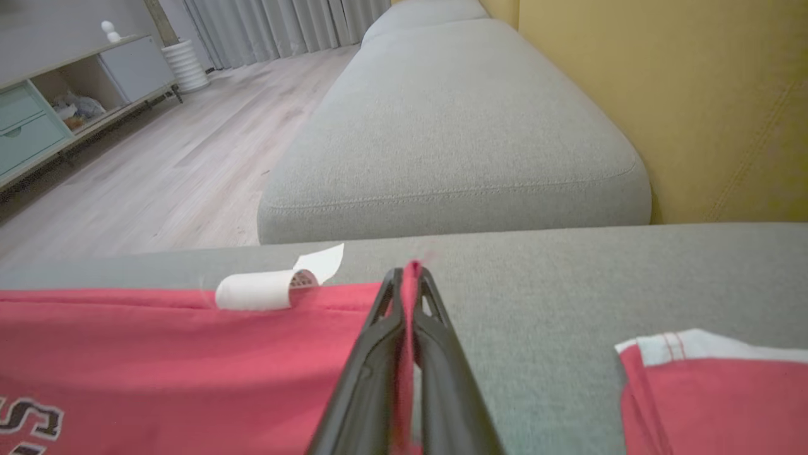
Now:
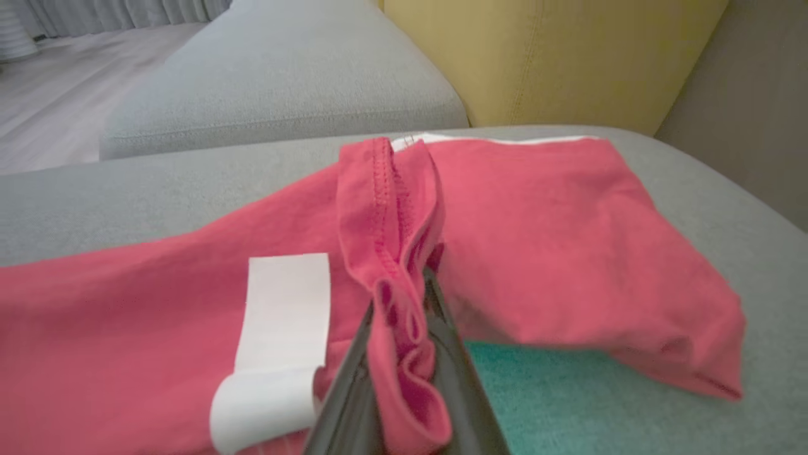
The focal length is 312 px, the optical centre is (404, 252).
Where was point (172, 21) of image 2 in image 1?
[309, 50]
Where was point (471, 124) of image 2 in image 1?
[654, 193]
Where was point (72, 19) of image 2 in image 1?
[233, 53]
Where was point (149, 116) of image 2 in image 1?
[303, 187]
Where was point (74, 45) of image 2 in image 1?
[233, 76]
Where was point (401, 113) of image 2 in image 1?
[569, 185]
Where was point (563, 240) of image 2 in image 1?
out of view
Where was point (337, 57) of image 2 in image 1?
[487, 110]
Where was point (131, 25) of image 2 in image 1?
[277, 55]
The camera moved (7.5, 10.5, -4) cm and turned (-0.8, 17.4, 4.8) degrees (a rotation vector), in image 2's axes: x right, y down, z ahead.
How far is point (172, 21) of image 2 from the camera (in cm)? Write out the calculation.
Match in image 1: (309, 50)
Lens distortion: too large to triangulate
Depth ≈ 260.8 cm
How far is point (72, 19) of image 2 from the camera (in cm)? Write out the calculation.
Match in image 1: (233, 53)
Lens distortion: too large to triangulate
Depth ≈ 241.1 cm
